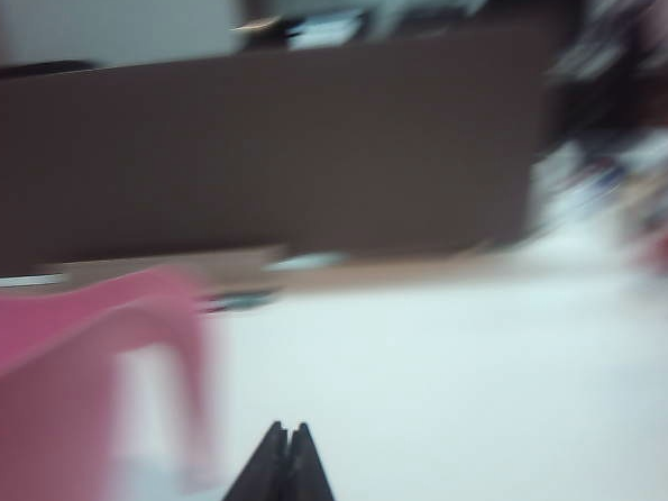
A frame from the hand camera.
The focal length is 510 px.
Query: Hey, which is nearer the camera, pixel (474, 391) or pixel (308, 69)? Return JSON.
Result: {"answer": "pixel (474, 391)"}
Query: Estimate the camera's range to pixel (479, 434). (Unit: inches) Roughly is fine. Return JSON.
Result: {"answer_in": 19}
Query: Depth of pixel (73, 270) from the viewer, in inches? Roughly is fine. Return JSON.
Result: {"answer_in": 33}
Query: Say how far pixel (308, 69) is from pixel (506, 203). (Unit: inches) Roughly is fine. Return JSON.
Result: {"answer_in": 15}
Query: Estimate how far from the lens pixel (71, 218) is. (Unit: inches) Roughly is fine. Return JSON.
Result: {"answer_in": 33}
Query: What's the distance to pixel (506, 203) from the camera position, in inches? Roughly is fine. Return JSON.
Result: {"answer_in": 33}
